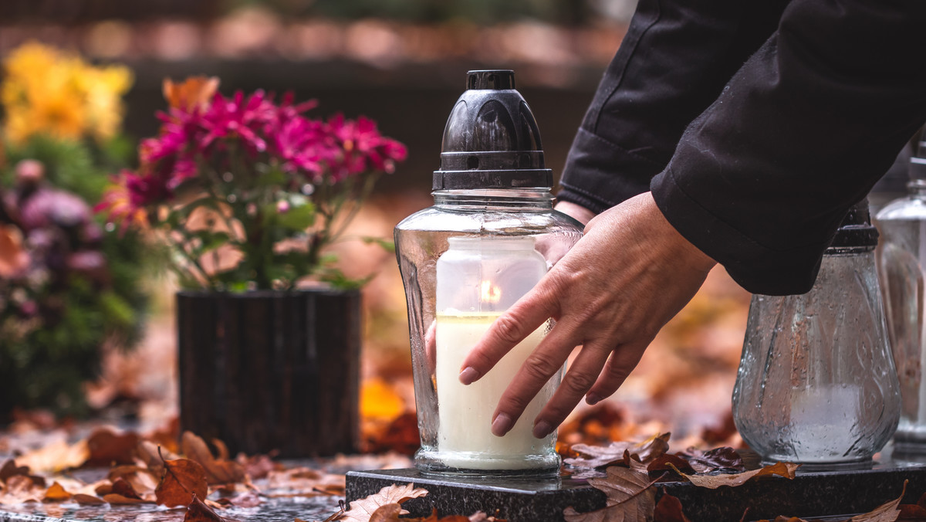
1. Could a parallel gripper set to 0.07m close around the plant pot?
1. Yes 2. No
2
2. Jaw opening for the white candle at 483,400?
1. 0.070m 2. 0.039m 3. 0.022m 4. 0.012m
1
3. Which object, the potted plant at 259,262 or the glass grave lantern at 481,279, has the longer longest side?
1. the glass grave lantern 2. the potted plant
2
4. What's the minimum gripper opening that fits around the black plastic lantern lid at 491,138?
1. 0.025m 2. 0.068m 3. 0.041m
2
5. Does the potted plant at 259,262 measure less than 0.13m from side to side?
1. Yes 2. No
2
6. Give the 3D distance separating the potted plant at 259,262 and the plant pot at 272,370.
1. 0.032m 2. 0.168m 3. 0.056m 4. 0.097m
4
